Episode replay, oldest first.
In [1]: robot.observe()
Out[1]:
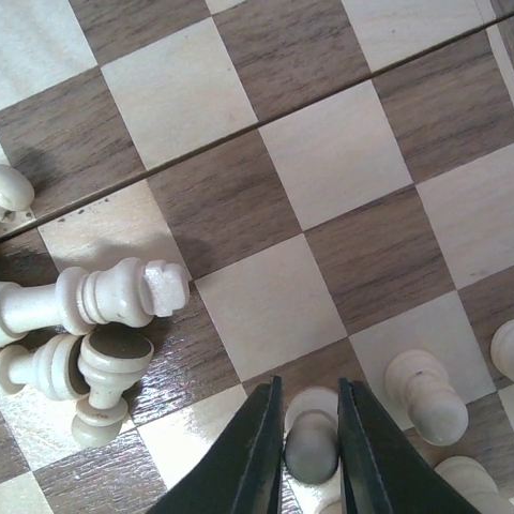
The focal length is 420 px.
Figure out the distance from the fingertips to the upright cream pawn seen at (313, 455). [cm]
1.4 centimeters.
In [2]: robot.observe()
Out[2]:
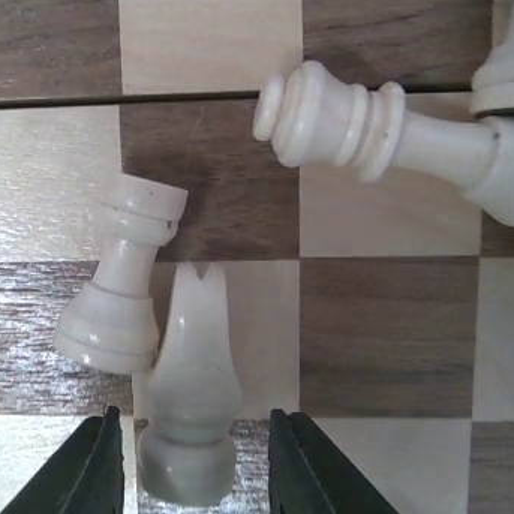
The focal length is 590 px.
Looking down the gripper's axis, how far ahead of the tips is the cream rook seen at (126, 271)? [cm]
1.1 centimeters.
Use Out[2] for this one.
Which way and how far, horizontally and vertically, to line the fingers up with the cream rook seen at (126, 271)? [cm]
Left 1.1 centimeters, up 2.6 centimeters.
